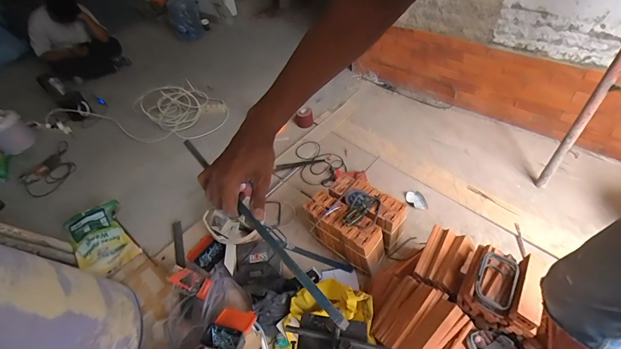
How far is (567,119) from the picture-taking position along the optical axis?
173.0cm

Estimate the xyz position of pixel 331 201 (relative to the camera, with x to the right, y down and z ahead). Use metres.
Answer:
(0.091, 0.117, 1.411)

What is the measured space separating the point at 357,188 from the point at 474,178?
2.312ft

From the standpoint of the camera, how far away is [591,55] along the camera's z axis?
1.520 metres

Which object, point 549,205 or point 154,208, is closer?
point 549,205

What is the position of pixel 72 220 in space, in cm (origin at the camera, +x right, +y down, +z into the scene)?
(-116.7, 22.8, 158.6)

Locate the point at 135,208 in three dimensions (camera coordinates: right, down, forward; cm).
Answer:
(-94.0, 18.5, 173.6)

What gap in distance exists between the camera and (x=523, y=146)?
1.785 m

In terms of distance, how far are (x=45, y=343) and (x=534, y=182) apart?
207.6 cm

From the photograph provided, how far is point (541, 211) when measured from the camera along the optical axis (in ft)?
4.996

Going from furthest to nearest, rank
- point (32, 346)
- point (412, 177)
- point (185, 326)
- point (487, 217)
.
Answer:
point (412, 177) → point (487, 217) → point (185, 326) → point (32, 346)

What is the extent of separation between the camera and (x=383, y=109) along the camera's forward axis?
7.137 ft

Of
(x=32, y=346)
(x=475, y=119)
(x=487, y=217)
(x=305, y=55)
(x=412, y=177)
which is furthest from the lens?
(x=475, y=119)

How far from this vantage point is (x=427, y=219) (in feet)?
5.051

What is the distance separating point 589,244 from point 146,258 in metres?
1.635

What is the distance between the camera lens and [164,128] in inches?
87.73

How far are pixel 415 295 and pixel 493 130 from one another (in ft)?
4.287

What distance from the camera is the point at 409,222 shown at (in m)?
1.492

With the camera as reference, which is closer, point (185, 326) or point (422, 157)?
point (185, 326)

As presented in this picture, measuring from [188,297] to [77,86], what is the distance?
193.4cm

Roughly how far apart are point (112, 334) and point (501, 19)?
2.245 meters

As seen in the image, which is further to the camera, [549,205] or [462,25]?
[462,25]

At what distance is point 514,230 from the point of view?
1472 millimetres
